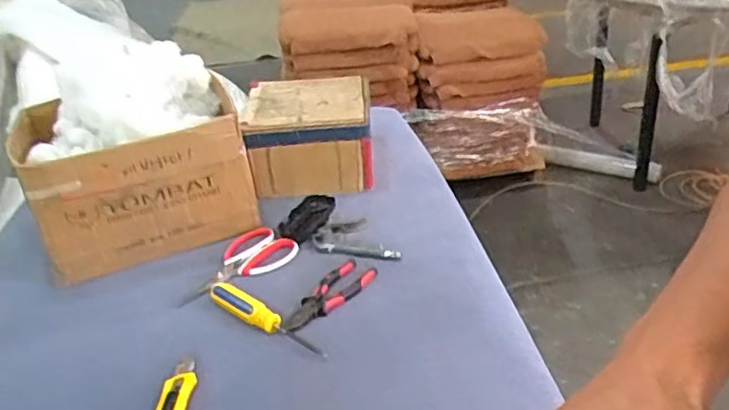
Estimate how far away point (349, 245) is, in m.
0.939
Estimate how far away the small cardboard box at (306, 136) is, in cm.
112.2
